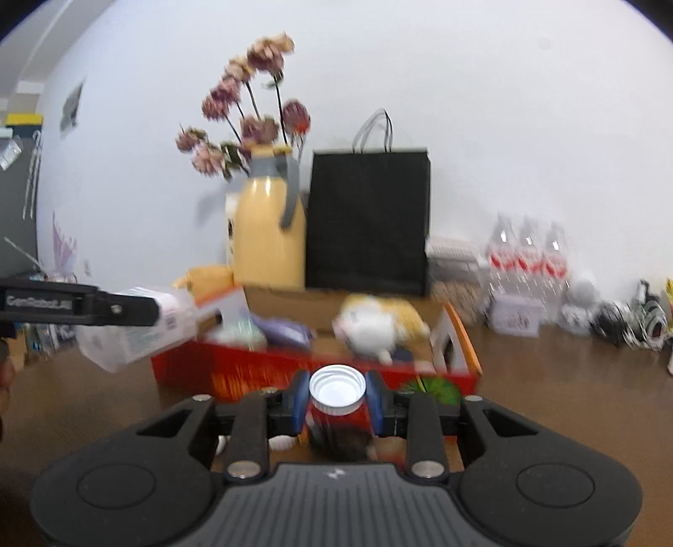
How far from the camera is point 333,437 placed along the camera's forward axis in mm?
238

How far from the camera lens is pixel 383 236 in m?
0.596

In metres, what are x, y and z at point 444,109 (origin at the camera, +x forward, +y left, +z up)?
(0.578, -0.242, 0.439)

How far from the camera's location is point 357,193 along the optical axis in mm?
601

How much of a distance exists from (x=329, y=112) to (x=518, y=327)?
2.125 feet

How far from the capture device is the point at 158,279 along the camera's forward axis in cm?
102.6

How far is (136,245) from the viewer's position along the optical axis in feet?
3.414

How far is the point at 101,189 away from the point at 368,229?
1.321m

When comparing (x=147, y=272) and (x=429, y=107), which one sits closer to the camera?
(x=429, y=107)

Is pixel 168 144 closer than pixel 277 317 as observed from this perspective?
No

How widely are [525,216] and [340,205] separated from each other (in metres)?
0.406

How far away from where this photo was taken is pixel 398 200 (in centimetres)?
56.6

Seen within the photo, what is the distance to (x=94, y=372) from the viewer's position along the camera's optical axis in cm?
30.7

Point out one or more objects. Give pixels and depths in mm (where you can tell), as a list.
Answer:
- purple pouch (285, 330)
- black paper bag (368, 223): 604 mm
- small white bottle cap (337, 389): 122 mm
- brown wooden table (568, 391): 310 mm
- red cardboard box (260, 370): 261 mm
- yellow thermos jug (268, 236): 526 mm

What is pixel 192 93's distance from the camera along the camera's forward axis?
79.7 cm

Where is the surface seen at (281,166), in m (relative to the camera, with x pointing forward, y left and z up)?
(0.517, 0.102, 0.246)

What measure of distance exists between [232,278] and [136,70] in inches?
48.36

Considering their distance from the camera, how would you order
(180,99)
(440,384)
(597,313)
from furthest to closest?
(180,99) → (597,313) → (440,384)
